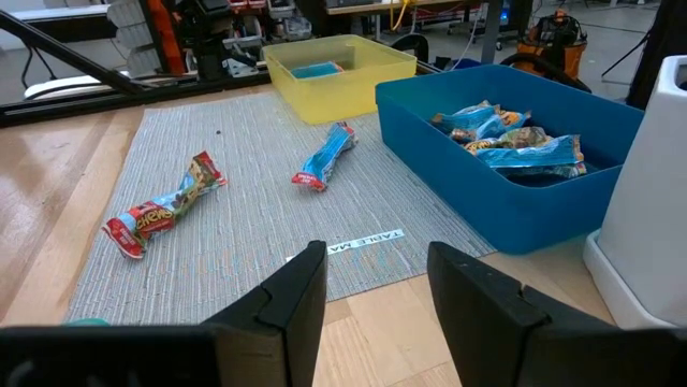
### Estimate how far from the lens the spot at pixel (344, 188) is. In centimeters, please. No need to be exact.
approx. 36 cm

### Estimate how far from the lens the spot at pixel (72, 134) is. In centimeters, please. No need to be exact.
approx. 53 cm

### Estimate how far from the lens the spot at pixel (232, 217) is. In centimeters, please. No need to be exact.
approx. 33 cm

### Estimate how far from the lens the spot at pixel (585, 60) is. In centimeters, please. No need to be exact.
approx. 334 cm

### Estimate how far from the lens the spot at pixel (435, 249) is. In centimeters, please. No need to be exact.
approx. 10 cm

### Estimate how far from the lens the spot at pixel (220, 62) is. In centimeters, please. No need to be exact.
approx. 65 cm

